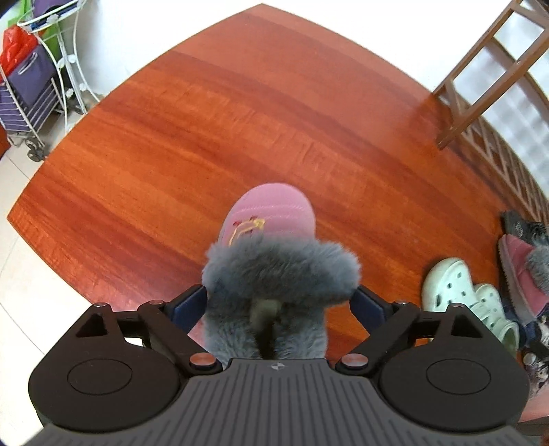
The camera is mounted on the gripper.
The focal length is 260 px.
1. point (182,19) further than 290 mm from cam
Yes.
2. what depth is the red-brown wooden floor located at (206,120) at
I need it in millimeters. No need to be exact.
277 mm.
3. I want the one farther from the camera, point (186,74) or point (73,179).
Point (186,74).
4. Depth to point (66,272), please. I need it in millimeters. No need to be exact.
179 mm.
